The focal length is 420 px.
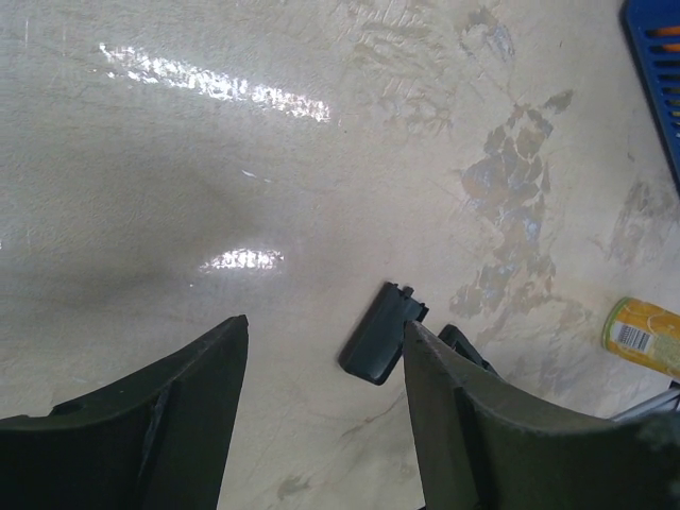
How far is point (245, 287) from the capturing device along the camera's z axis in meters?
0.189

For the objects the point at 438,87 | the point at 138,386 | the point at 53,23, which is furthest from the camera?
the point at 438,87

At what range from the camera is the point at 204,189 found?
6.54 inches

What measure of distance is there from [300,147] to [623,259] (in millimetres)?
382

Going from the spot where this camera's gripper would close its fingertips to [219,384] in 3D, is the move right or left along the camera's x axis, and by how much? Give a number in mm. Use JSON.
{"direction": "left", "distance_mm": 27}

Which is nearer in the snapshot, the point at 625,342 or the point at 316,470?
the point at 316,470

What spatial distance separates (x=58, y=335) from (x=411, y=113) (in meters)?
0.184

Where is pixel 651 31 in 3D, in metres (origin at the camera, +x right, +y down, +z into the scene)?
(0.211, -0.157, 0.285)

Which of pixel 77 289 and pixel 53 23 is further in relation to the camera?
pixel 77 289

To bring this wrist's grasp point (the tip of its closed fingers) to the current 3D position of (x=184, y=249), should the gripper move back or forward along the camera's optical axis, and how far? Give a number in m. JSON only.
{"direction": "forward", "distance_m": 0.020}

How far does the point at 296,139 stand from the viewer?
0.182 m

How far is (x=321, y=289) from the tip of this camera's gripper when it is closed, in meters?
0.066

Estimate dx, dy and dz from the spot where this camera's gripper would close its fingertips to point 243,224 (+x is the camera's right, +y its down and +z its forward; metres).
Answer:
(-0.037, -0.039, 0.032)

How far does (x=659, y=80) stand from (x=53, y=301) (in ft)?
1.353

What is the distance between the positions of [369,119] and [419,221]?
6.8 centimetres

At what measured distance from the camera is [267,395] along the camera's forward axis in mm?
215

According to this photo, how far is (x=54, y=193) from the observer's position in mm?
139

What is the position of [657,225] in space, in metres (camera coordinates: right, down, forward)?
(0.332, -0.035, 0.438)

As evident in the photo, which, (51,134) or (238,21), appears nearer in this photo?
(51,134)

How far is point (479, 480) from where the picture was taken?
0.218 feet

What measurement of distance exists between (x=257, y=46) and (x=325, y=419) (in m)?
0.197

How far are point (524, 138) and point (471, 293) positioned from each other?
109mm

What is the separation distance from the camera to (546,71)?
263mm

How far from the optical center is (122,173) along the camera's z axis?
14.8 centimetres

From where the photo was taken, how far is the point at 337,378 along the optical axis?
0.240 metres

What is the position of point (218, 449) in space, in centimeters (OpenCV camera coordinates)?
(-3.5, 5.3, 11.3)

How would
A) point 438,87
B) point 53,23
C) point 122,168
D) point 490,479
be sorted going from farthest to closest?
1. point 438,87
2. point 122,168
3. point 53,23
4. point 490,479
